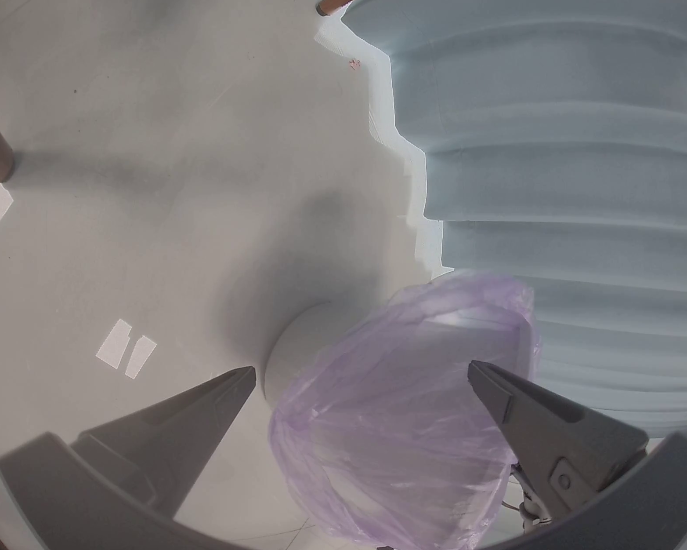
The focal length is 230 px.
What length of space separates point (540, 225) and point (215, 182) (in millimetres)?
602

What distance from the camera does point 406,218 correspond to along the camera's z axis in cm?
46.0

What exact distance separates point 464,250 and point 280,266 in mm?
465

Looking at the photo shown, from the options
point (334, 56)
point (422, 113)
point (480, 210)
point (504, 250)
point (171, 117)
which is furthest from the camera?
point (504, 250)

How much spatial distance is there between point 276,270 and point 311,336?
8.2cm

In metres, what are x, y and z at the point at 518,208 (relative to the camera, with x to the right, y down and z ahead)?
(0.318, -0.117, 0.336)

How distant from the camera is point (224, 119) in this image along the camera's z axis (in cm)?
17.2

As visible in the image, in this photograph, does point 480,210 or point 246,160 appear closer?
point 246,160

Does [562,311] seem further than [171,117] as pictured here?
Yes

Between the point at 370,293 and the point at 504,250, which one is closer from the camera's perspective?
the point at 370,293

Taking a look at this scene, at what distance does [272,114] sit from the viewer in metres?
0.207

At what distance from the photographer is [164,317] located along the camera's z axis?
16.5cm

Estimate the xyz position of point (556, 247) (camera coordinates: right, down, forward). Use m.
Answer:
(0.473, -0.053, 0.381)

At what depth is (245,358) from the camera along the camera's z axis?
0.769ft

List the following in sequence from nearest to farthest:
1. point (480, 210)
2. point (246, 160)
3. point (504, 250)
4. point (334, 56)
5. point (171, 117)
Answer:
point (171, 117) < point (246, 160) < point (334, 56) < point (480, 210) < point (504, 250)

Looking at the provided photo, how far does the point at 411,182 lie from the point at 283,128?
328 mm

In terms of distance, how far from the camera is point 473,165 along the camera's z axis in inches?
15.00

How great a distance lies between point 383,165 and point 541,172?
0.300 meters

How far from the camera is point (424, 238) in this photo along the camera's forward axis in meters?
0.551

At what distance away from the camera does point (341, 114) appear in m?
0.282

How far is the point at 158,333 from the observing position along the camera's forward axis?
0.160 metres

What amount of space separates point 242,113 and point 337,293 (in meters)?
0.255

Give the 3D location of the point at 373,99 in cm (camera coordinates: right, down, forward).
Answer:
(4.9, -30.4, 32.6)
